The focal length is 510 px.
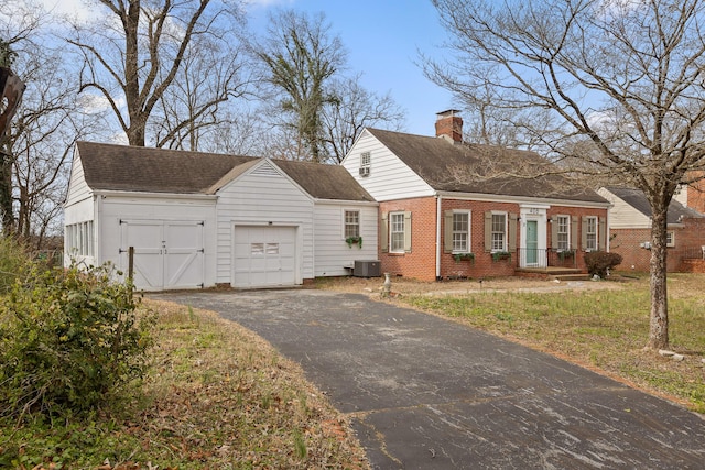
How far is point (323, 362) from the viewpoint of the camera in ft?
23.0

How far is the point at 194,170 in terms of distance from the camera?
16.9m

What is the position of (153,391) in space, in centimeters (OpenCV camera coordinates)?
(-180, 141, 464)

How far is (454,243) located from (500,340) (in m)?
9.83

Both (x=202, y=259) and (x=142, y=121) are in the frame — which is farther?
(x=142, y=121)

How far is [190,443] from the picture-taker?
12.9ft

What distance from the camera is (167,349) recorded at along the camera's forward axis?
21.5 ft

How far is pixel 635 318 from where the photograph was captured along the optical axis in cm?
1109

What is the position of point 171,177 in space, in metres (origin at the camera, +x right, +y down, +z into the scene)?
(-5.61, -1.77, 15.91)

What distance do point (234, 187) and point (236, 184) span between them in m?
0.13

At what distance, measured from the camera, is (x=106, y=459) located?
338 centimetres

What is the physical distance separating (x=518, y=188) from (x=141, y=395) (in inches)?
724

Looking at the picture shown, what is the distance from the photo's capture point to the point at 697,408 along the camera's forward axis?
557 centimetres

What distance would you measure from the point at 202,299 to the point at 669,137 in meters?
10.4

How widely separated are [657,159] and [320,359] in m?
5.40

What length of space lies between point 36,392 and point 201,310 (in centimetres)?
696

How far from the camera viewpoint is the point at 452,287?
1566 cm

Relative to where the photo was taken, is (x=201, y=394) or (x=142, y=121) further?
(x=142, y=121)

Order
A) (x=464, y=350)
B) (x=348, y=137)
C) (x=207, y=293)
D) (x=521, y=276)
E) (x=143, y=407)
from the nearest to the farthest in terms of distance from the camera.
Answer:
(x=143, y=407)
(x=464, y=350)
(x=207, y=293)
(x=521, y=276)
(x=348, y=137)

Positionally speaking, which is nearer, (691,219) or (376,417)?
(376,417)

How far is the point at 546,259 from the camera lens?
2083 centimetres

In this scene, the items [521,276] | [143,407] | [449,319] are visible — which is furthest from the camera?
[521,276]

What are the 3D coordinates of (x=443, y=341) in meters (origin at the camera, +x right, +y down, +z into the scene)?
(1.49, 1.75, 8.44)
